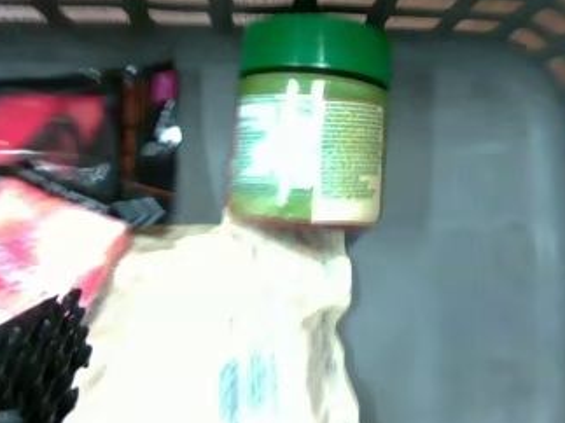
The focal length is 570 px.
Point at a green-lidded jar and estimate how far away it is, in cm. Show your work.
Pixel: (310, 135)
Endpoints: (303, 224), (318, 15)
Span in the image = sqrt((318 - 303)^2 + (224 - 15)^2) = 210 px
Actual span: about 8.0 cm
Distance from the camera = focal length * actual span / span in the image = 570 * 8.0 / 210 = 21.7 cm
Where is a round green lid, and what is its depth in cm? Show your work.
Pixel: (320, 42)
Endpoints: (244, 40), (389, 52)
Span in the image = sqrt((389 - 244)^2 + (52 - 40)^2) = 145 px
Actual span: about 5.9 cm
Distance from the camera = focal length * actual span / span in the image = 570 * 5.9 / 145 = 23.2 cm
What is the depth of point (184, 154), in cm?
27.0
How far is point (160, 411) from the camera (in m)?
0.223
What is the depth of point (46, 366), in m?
0.088
